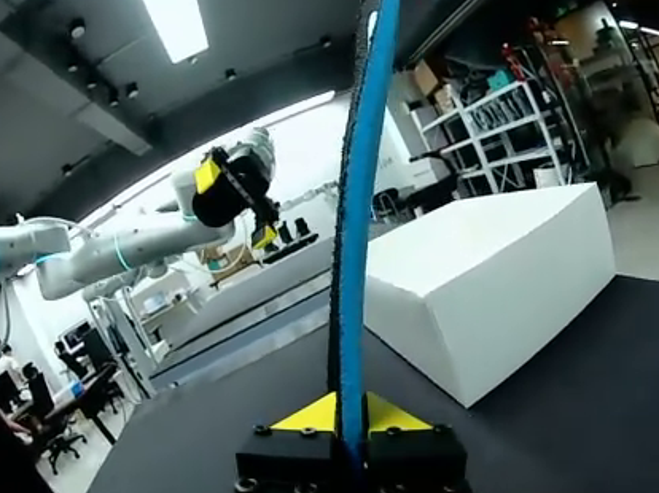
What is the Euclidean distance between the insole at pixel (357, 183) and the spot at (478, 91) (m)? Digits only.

3.87

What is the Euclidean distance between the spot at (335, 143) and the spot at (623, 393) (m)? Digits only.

4.89

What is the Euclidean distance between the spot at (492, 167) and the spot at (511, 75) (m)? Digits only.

1.28

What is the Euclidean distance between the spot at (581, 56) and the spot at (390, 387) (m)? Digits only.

5.70

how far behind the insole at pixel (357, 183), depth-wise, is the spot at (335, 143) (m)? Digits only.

4.71

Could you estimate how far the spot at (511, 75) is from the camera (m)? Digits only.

2.55

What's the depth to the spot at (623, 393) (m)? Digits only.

0.19

